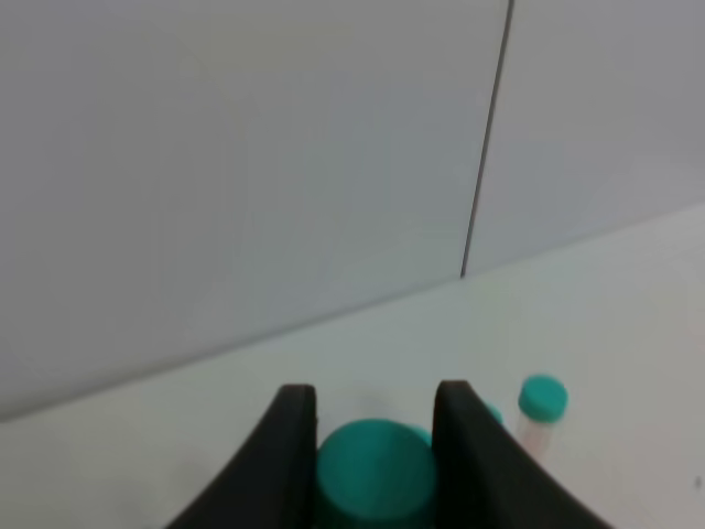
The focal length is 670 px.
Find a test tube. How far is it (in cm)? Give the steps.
Position in the image: (375, 485)
Edges: (316, 473), (436, 473)
Span in pixels = 436 - 316 = 120 px
Real span: about 1.9 cm
Distance = focal length * real span / span in pixels = 670 * 1.9 / 120 = 10.6 cm
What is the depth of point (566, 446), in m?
0.419
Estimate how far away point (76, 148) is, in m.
0.341
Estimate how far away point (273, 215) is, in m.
0.424
